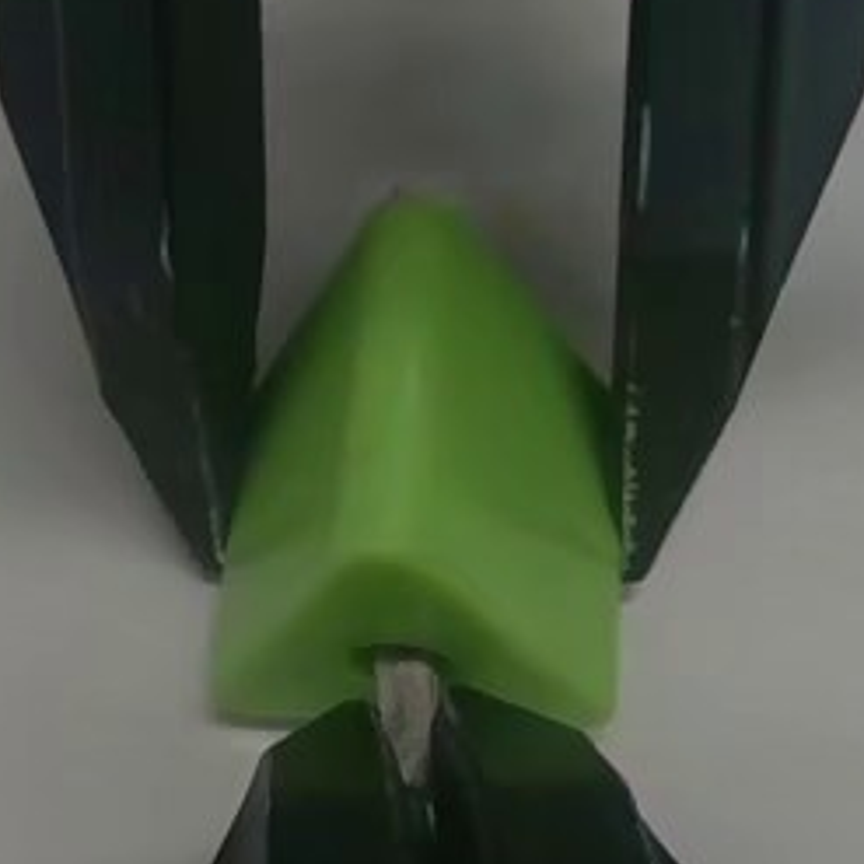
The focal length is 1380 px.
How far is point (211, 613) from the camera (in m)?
0.119
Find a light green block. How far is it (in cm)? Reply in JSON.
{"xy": [421, 512], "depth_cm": 9.5}
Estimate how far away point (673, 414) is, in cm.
9.8
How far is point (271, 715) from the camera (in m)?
0.111
